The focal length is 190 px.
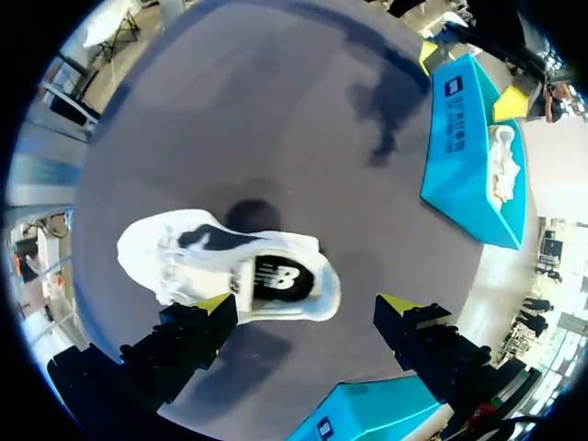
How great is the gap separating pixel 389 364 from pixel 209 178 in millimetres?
504

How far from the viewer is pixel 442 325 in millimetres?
62

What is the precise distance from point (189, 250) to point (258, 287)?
0.294 feet

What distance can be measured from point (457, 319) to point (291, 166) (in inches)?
23.13

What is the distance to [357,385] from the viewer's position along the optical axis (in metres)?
0.31

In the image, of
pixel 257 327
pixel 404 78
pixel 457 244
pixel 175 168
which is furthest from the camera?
pixel 457 244

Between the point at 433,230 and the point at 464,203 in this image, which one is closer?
the point at 464,203

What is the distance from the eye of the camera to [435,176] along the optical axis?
0.27 m

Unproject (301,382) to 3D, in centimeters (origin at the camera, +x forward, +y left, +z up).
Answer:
(28.6, 1.0, -30.6)

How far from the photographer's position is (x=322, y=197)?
26.6cm

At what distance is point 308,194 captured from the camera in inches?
10.27

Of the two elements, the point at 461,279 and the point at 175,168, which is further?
the point at 461,279

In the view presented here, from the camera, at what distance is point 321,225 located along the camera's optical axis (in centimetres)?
26.8

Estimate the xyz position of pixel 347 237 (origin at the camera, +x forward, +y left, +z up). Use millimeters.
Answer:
(278, -59, -17)

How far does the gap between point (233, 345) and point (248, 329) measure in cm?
4.6

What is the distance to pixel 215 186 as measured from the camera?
23.3cm

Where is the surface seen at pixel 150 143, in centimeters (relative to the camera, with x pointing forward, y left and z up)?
(20.2, 23.8, 12.5)

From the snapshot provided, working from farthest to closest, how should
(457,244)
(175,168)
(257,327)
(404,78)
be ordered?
(457,244) → (404,78) → (257,327) → (175,168)

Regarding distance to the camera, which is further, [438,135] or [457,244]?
[457,244]

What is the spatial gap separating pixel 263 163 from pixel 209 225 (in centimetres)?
10.7

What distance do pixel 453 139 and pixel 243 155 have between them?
0.34 metres

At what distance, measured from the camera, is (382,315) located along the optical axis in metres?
0.09

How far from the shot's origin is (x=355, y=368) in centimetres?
30.8
